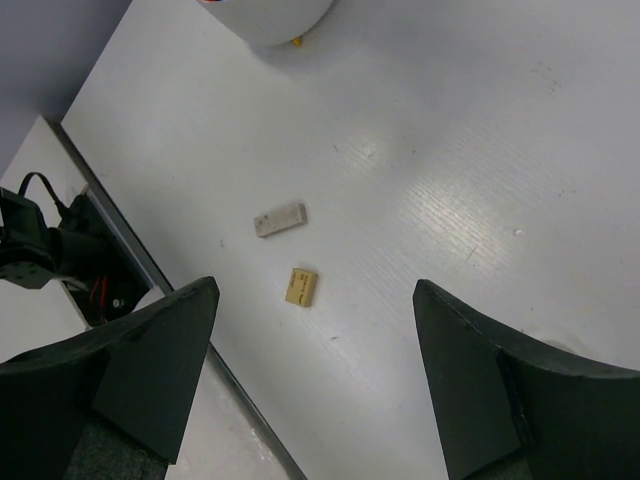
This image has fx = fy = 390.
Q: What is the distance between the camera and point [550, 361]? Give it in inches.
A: 2.9
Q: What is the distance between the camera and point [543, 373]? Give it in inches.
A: 2.5
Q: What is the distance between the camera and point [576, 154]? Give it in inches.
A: 11.2
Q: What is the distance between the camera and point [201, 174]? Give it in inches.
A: 17.9
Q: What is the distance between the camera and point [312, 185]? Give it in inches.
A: 15.1
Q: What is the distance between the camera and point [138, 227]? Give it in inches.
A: 19.4
